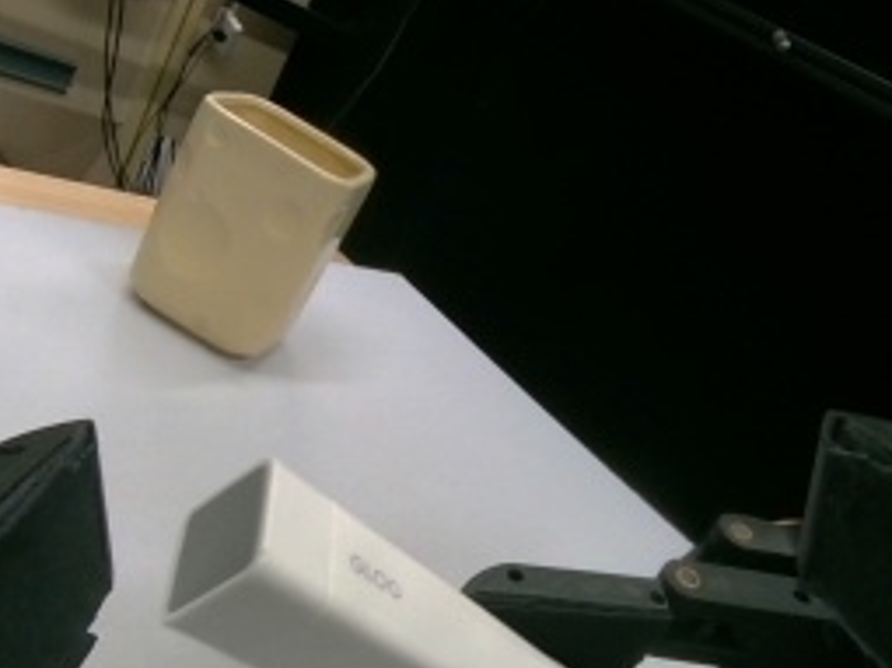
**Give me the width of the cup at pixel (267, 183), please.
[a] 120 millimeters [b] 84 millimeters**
b

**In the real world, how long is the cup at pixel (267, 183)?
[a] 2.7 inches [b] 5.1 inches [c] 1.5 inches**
b

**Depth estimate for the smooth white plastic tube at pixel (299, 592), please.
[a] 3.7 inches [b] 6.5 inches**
a

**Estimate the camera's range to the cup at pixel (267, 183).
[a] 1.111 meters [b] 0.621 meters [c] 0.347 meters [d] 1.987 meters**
c

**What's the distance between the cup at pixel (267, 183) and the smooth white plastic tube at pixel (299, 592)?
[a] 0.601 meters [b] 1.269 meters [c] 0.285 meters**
c

